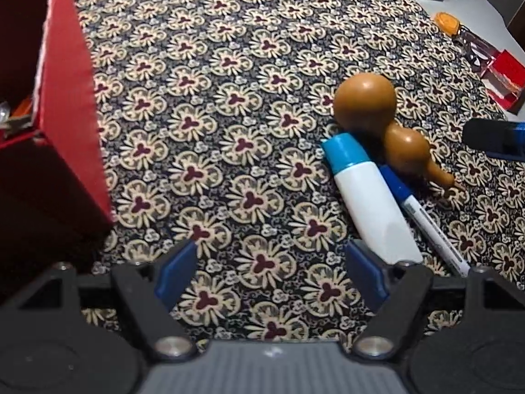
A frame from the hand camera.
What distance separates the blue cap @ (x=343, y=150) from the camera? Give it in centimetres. Roughly 27.1 centimetres.
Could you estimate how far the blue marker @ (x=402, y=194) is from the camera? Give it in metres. Estimated at 0.268 metres.
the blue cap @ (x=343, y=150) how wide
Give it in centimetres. Approximately 3.1 centimetres.
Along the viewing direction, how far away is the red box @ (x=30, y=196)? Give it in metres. Somewhere near 0.156 metres.
